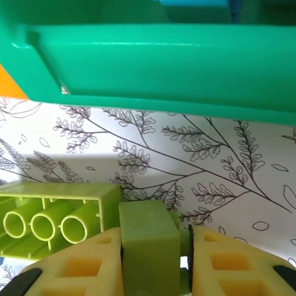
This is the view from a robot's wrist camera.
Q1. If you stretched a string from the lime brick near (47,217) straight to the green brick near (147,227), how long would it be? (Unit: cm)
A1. Straight line: 4.7cm.

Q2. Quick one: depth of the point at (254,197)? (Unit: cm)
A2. Its depth is about 10.0cm.

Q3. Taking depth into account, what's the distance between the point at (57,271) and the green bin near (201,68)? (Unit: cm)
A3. Just about 6.5cm.

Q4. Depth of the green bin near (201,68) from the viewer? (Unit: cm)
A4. It's about 6.0cm away.

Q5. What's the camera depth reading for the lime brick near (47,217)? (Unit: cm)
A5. 10.4cm or so.

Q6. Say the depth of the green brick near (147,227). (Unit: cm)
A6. 8.5cm from the camera.

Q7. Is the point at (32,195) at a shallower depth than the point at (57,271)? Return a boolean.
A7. false

